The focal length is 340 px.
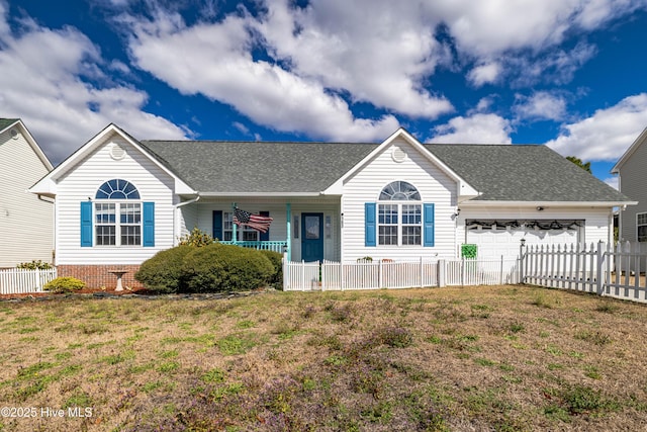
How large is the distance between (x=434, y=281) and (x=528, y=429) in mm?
9401

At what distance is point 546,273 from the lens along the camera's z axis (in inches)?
464

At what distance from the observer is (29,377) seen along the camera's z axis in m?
4.58

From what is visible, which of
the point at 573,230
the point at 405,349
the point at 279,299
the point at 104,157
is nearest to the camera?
the point at 405,349

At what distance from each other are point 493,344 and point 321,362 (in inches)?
115

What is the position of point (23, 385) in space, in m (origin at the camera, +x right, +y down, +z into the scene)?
(-3.85, 2.18, 4.33)

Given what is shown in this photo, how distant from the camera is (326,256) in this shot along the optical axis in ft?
53.2

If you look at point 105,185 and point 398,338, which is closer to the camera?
point 398,338

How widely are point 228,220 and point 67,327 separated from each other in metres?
8.90

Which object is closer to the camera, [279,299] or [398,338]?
[398,338]

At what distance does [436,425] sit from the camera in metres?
3.20

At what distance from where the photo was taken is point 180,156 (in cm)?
1744

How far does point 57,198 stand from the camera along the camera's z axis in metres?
12.9

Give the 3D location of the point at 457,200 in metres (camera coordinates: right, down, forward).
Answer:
(5.56, -0.63, 13.97)

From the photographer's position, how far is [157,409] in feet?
11.9

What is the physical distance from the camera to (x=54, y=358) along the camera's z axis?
531 cm

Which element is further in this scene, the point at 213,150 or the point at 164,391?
the point at 213,150

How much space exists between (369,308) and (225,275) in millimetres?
5291

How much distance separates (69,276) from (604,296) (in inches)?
695

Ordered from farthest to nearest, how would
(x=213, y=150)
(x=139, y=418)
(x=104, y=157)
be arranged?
(x=213, y=150) > (x=104, y=157) > (x=139, y=418)

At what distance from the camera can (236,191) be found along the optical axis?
14180 millimetres

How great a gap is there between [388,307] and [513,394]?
4.49 meters

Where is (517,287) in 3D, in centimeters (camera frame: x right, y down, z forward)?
(677, 251, 1177)
